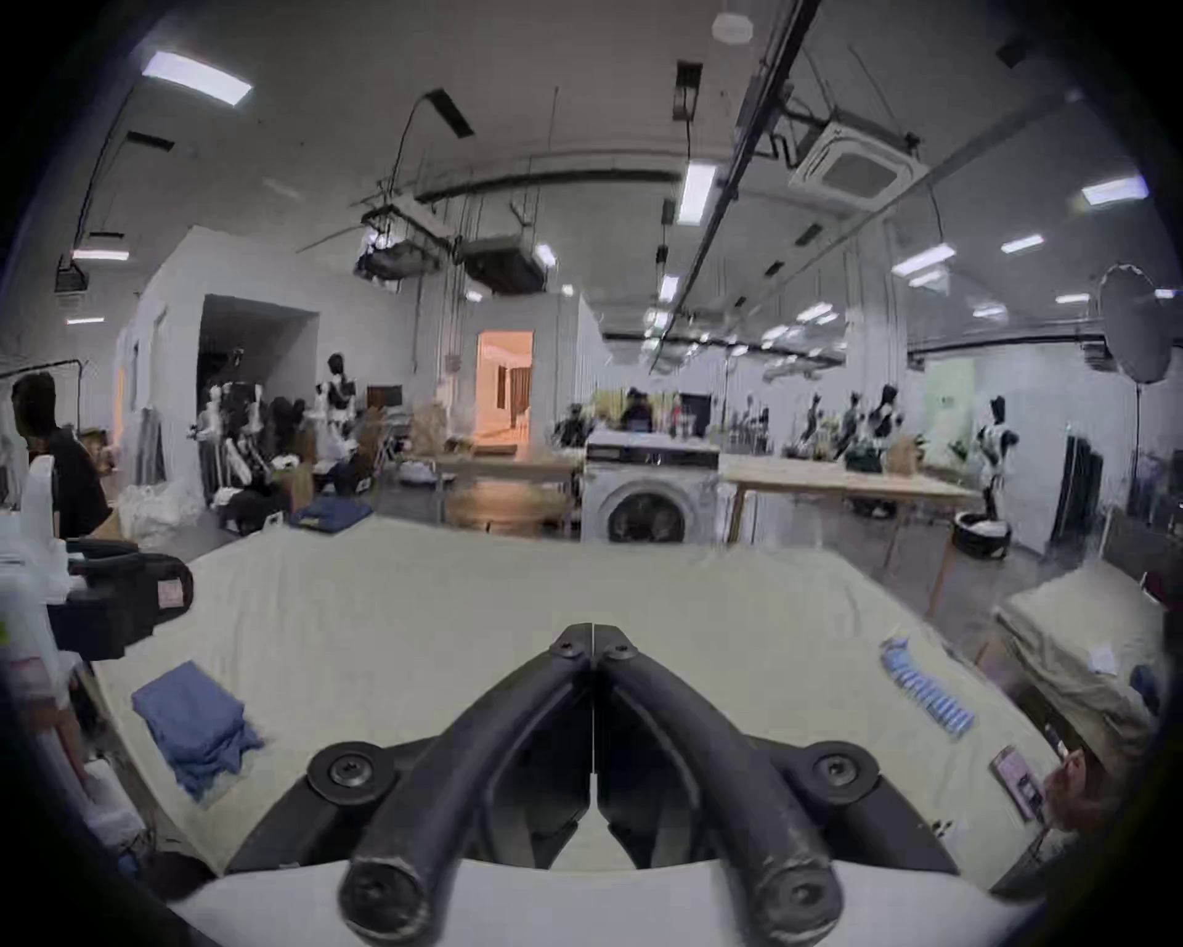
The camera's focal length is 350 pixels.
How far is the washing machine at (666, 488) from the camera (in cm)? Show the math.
Actual size ~ 57.2 cm
Opposite edges: (583, 485), (716, 491)
Size in the image = sqrt((716 - 583)**2 + (491 - 485)**2) = 133 px
Depth = focal length * actual size / size in the image = 350 * 57.2 / 133 = 150.5 cm
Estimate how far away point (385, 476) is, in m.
4.151
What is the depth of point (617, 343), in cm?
850.1
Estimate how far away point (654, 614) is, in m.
0.700
